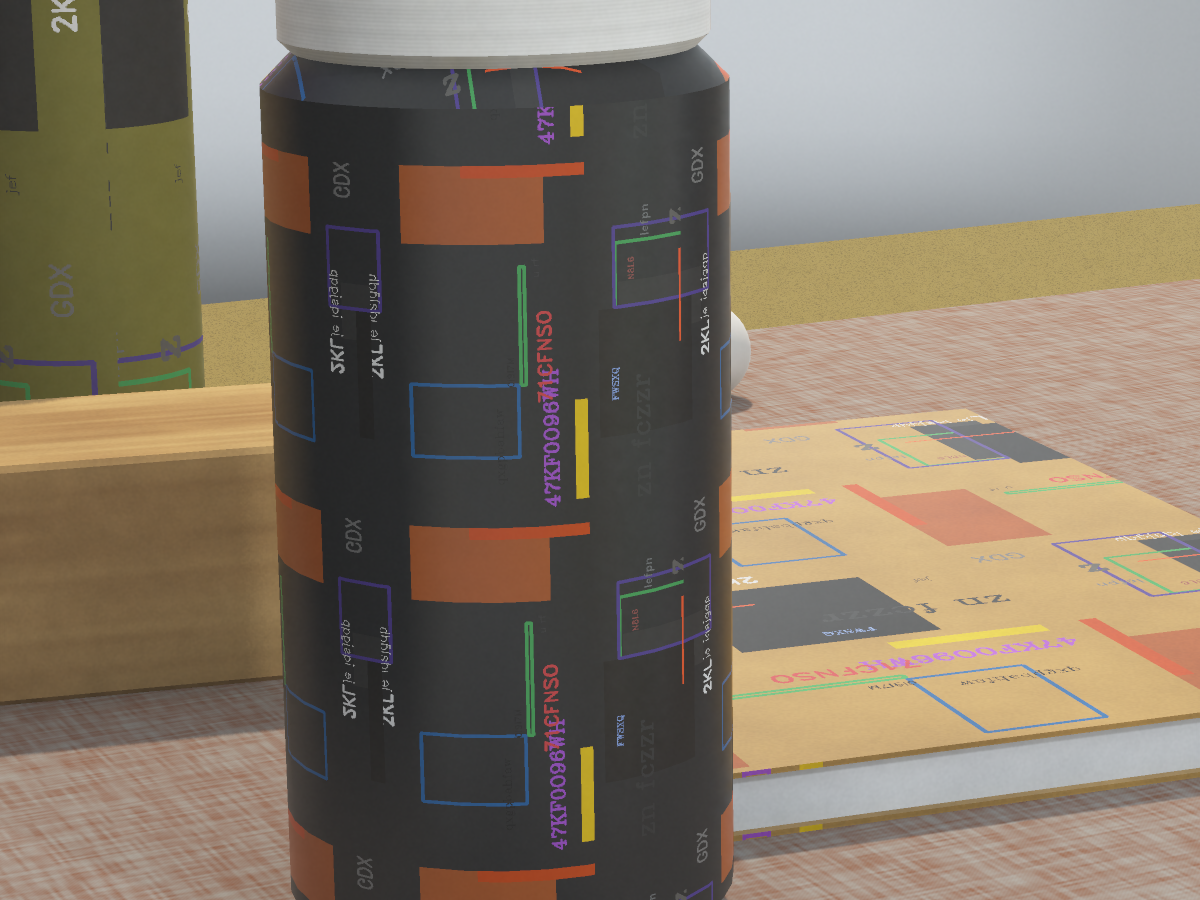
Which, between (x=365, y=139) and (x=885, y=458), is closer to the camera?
(x=365, y=139)

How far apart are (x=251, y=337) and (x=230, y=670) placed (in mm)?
4399

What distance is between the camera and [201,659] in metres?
0.615

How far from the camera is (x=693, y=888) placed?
47.9 cm

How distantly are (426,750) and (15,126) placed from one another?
0.276 m

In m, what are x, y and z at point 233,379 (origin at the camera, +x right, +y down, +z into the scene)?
(-0.545, -0.105, 4.676)

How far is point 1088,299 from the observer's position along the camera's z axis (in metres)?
0.996

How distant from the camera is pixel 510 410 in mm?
447

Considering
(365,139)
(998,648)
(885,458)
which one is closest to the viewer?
(365,139)

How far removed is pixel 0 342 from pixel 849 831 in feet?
0.856

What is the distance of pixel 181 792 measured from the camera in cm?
55.7

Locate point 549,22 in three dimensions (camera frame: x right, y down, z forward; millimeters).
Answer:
(-7, -60, 438)

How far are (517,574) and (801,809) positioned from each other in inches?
4.08

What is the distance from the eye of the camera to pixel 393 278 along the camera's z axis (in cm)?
44.5

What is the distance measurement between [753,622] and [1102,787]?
0.088 metres

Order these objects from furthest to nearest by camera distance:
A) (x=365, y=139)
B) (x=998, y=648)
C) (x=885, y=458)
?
1. (x=885, y=458)
2. (x=998, y=648)
3. (x=365, y=139)

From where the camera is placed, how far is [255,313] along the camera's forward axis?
517.9cm

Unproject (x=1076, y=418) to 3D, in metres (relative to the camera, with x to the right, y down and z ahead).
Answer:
(0.126, -0.008, 0.834)

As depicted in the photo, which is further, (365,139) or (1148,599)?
(1148,599)

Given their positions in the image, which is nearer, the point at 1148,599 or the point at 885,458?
the point at 1148,599

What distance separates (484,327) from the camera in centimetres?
44.4

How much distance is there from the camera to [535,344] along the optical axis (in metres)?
0.445

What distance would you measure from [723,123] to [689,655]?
0.079 meters
